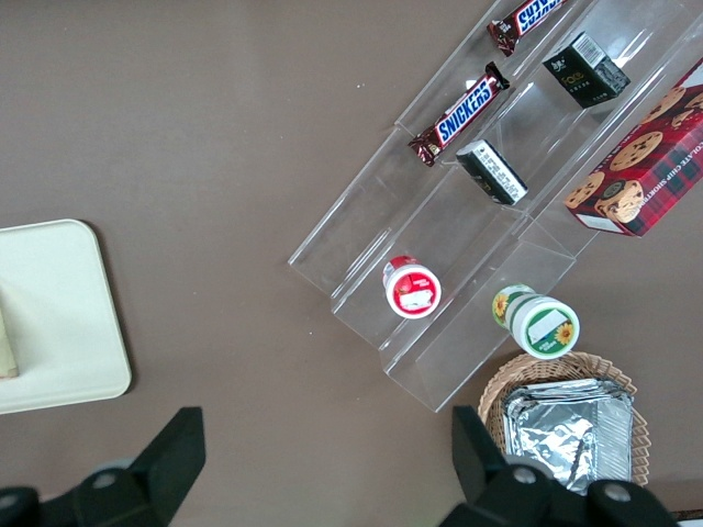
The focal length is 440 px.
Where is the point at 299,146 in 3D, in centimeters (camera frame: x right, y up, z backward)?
(-7.9, 15.2, -58.2)

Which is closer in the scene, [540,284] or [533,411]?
[540,284]

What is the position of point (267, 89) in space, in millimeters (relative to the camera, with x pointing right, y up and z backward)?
(-118, 222, -567)

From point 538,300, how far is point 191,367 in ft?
1.60

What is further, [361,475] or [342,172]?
[361,475]

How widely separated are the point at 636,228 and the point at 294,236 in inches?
15.68

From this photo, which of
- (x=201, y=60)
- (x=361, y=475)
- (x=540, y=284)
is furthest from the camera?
(x=361, y=475)

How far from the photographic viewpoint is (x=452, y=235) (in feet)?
1.99

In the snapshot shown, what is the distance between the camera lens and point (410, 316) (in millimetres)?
411

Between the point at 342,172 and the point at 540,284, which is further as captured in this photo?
the point at 342,172

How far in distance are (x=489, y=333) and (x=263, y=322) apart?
31.1 centimetres

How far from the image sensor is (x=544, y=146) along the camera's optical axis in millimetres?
585

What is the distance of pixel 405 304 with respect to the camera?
15.88 inches

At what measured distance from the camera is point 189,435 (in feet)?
0.42

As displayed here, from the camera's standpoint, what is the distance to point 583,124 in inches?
22.51

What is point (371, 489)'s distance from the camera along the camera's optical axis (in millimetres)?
676

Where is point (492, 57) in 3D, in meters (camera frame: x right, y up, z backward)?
(0.172, 0.260, -0.560)

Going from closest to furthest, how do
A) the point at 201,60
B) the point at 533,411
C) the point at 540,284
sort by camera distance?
the point at 540,284, the point at 201,60, the point at 533,411

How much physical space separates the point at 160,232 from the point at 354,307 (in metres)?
0.28

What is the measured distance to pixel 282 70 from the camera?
563 mm

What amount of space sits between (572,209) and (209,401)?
54.4cm

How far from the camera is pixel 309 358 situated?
635mm

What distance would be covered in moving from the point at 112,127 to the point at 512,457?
68.6cm
